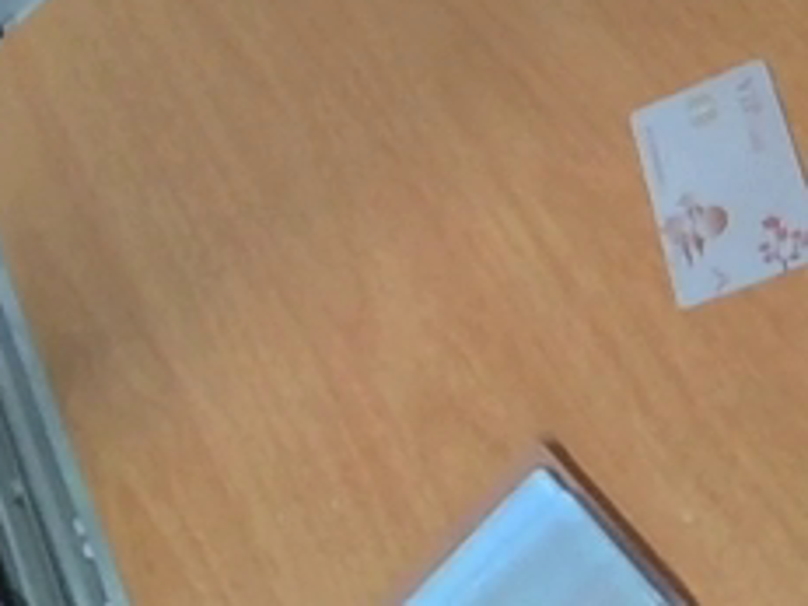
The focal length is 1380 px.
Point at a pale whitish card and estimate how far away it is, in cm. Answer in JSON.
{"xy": [736, 211], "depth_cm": 48.0}
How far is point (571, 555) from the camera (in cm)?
44.8
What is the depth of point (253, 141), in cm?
61.3
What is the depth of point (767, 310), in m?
0.459
